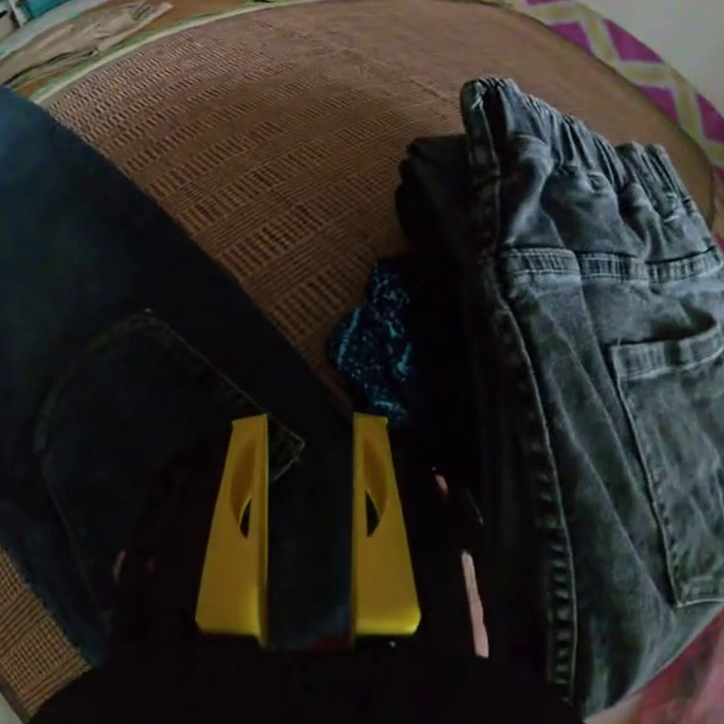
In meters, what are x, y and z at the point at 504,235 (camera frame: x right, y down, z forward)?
(0.064, -0.058, 0.147)

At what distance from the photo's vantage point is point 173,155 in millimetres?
283

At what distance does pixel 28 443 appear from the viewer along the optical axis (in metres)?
0.162

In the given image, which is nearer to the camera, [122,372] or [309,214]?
[122,372]

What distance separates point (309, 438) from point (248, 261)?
0.139 m

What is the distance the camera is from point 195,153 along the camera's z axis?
0.939 ft

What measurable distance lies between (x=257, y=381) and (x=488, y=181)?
6.53 inches

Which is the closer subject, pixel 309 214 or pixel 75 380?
pixel 75 380

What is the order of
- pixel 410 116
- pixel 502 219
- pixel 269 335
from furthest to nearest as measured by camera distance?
pixel 410 116 → pixel 269 335 → pixel 502 219

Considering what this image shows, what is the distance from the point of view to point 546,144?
15.2 centimetres

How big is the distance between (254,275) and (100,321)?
11.7 centimetres

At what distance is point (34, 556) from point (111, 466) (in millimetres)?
89

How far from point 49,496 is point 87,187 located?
287mm

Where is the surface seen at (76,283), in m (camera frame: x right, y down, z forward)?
(-0.220, -0.072, 0.214)

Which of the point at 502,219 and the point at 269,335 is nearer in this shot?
the point at 502,219

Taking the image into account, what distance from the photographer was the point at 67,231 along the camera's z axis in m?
0.232

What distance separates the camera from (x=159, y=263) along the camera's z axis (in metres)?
0.227

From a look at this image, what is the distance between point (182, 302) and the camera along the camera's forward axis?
21.6 cm

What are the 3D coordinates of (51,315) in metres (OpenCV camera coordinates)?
(-0.236, -0.047, 0.202)

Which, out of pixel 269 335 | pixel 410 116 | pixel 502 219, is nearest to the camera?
pixel 502 219

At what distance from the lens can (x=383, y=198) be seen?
0.286 metres

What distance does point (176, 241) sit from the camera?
23.5cm

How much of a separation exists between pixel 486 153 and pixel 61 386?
292 mm
